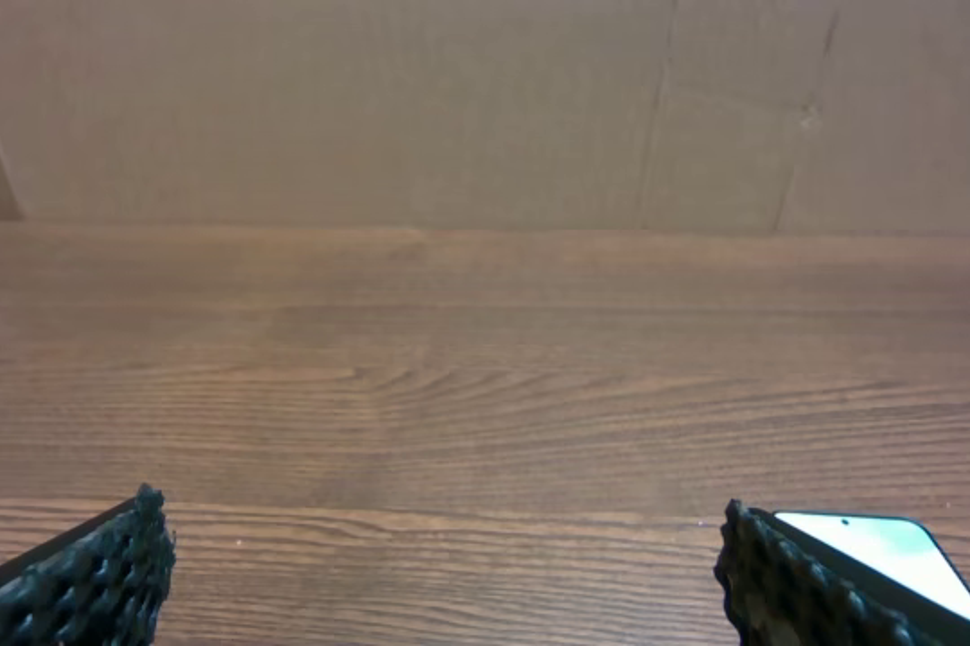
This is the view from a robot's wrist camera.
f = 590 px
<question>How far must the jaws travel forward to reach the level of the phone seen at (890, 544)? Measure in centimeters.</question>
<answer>around 13.0 cm</answer>
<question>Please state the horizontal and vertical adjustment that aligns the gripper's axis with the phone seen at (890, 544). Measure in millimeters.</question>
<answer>209 mm right and 143 mm down</answer>
